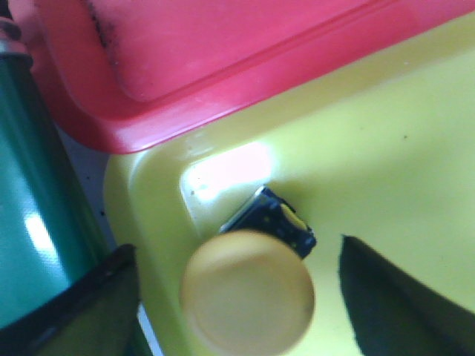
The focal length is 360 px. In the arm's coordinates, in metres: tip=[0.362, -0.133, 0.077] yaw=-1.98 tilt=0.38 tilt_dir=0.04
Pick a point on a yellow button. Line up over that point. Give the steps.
Yellow button: at (249, 289)
Going straight down, the gripper lands at: (241, 268)
Offset right in the picture ≈ 0.005 m
Offset up in the picture ≈ -0.001 m
Picture right, in the arm's axes = (cos(yaw), sin(yaw)) = (cos(-1.98), sin(-1.98)) = (-0.398, -0.917)
Picture up, in the arm's axes = (-sin(yaw), cos(yaw)) = (0.917, -0.398)
Move = offset right × picture right + offset up × picture up = 0.005 × (-0.398, -0.917) + (-0.001) × (0.917, -0.398) = (-0.003, -0.004) m
Goal = tip + move = (0.362, -0.133) + (-0.003, -0.004) = (0.359, -0.137) m
Length of the move = √((-0.003)² + (-0.004)²) = 0.005 m
Lined up before the move (within 0.02 m)? 0.005 < 0.02, so yes
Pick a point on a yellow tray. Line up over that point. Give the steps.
Yellow tray: at (385, 148)
Going straight down, the gripper lands at: (241, 268)
Offset right in the picture ≈ 0.057 m
Offset up in the picture ≈ 0.039 m
Picture right, in the arm's axes = (cos(yaw), sin(yaw)) = (cos(-1.98), sin(-1.98)) = (-0.398, -0.917)
Picture up, in the arm's axes = (-sin(yaw), cos(yaw)) = (0.917, -0.398)
Move = offset right × picture right + offset up × picture up = 0.057 × (-0.398, -0.917) + 0.039 × (0.917, -0.398) = (0.013, -0.068) m
Goal = tip + move = (0.362, -0.133) + (0.013, -0.068) = (0.375, -0.201) m
Length of the move = √(0.013² + (-0.068)²) = 0.069 m
Lined up before the move (within 0.02 m)? 0.069 ≥ 0.02, so no
